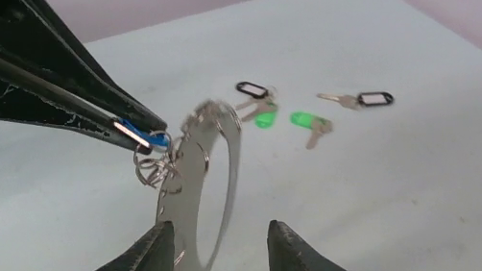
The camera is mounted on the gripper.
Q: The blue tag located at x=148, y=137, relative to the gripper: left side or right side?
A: Left.
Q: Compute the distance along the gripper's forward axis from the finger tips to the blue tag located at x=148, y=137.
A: 3.5 cm.
